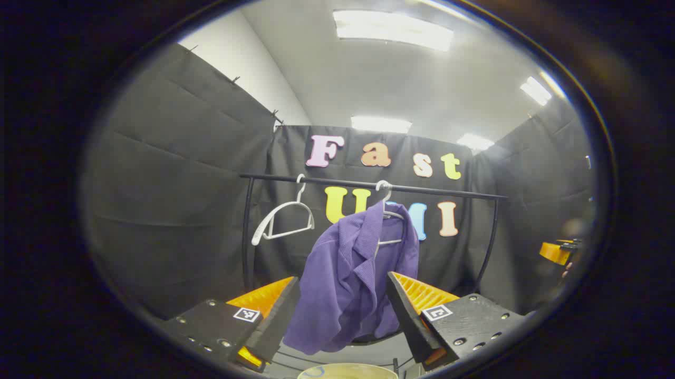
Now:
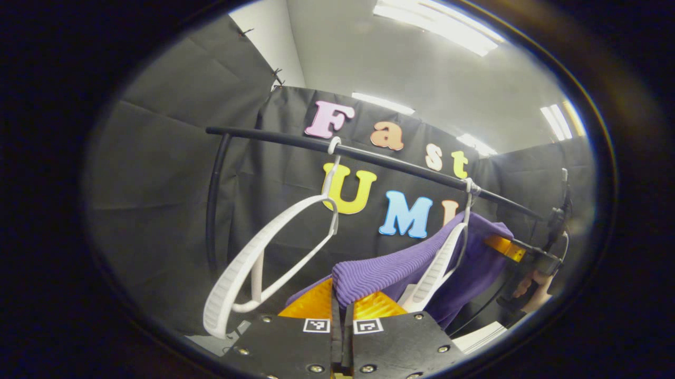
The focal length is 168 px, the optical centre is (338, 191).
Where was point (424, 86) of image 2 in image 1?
[411, 97]
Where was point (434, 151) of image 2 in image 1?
[421, 159]
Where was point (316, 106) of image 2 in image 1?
[312, 140]
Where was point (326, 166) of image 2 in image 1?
[327, 190]
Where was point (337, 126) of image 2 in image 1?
[331, 155]
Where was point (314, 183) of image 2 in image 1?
[320, 204]
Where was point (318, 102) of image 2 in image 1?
[313, 136]
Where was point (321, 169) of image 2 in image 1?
[324, 192]
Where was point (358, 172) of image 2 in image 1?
[354, 191]
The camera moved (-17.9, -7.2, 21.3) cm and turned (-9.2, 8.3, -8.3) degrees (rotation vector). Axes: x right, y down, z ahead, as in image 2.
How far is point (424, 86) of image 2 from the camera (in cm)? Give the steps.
In image 1: (411, 97)
Lens distortion: too large to triangulate
Depth by eye ~ 199.2 cm
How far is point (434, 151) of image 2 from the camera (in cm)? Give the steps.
In image 1: (421, 159)
Lens distortion: too large to triangulate
Depth by eye ~ 120.8 cm
